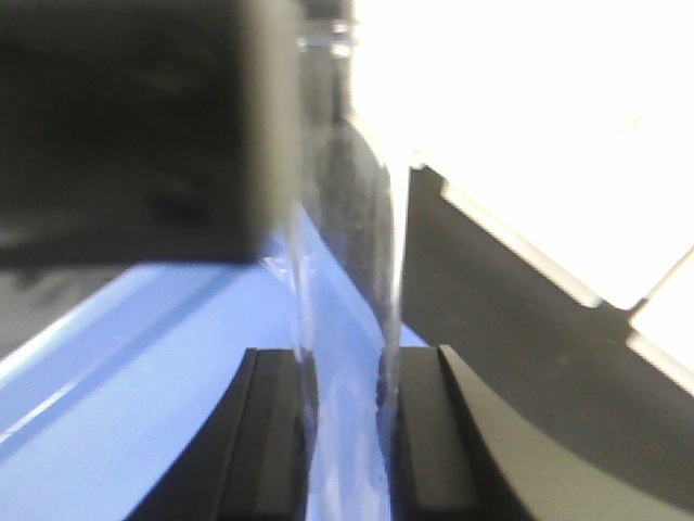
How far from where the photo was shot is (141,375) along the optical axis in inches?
12.76

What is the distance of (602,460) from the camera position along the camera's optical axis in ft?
1.039

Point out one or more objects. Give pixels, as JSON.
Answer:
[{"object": "clear test tube", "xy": [347, 271]}]

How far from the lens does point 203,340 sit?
0.341m

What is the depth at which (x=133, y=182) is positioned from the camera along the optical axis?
0.067 meters

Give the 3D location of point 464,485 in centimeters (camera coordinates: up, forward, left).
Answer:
(-3.2, 7.2, -1.6)

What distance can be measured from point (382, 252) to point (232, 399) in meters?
0.069

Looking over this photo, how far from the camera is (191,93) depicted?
0.061m

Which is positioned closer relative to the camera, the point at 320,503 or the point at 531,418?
the point at 320,503

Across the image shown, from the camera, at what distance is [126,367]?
1.067ft

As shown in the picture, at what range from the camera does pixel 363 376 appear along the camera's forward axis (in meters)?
0.100

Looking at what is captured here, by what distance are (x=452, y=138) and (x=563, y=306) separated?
0.448 feet

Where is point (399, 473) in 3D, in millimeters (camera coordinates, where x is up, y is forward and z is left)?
(-35, 81, -8)

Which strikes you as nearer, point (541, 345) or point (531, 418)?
point (531, 418)

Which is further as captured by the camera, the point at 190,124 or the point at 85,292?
the point at 85,292

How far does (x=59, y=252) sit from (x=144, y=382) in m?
0.273

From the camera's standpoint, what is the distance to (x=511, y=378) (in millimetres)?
338

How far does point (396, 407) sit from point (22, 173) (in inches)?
2.52
